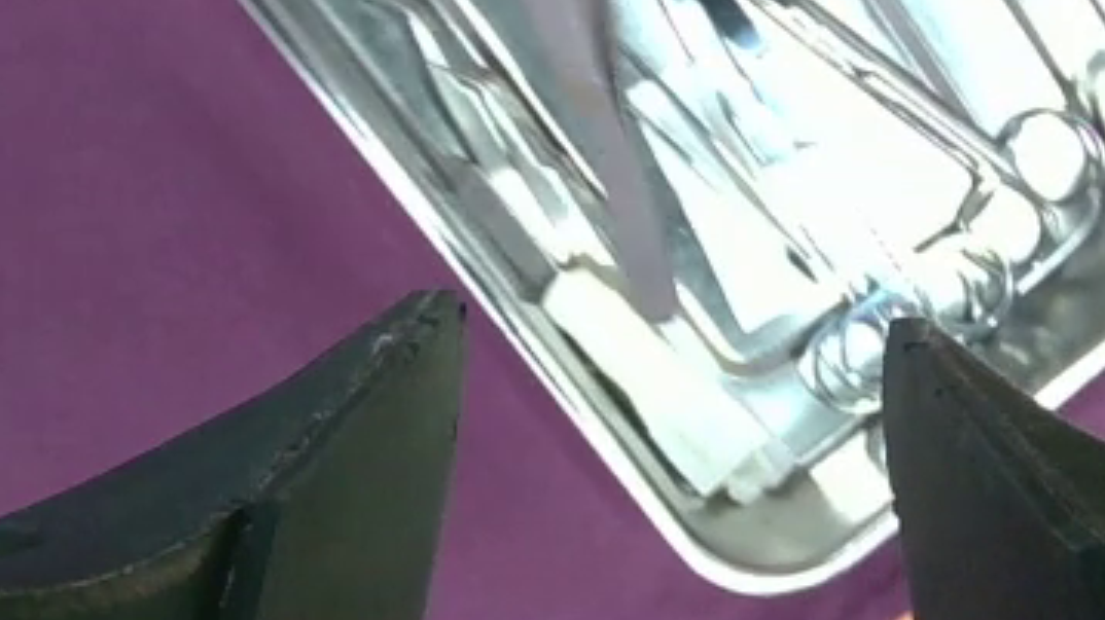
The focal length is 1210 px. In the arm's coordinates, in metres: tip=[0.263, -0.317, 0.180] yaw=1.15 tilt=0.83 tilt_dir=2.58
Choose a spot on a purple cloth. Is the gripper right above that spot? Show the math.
Purple cloth: at (13, 211)
Where the gripper would land: (583, 218)
Error right in the picture ≈ -0.137 m
Error up in the picture ≈ -0.001 m
Picture right, in the arm's axes = (cos(yaw), sin(yaw)) = (cos(1.15), sin(1.15)) = (0.408, 0.913)
Picture up, in the arm's axes = (-sin(yaw), cos(yaw)) = (-0.913, 0.408)
Move = error right × picture right + error up × picture up = -0.137 × (0.408, 0.913) + (-0.001) × (-0.913, 0.408) = (-0.055, -0.125) m
New position = tip + move = (0.263, -0.317) + (-0.055, -0.125) = (0.208, -0.442) m
Length of the move = √((-0.055)² + (-0.125)²) = 0.137 m
Lined up (within 0.02 m)? 0.137 ≥ 0.02, so no
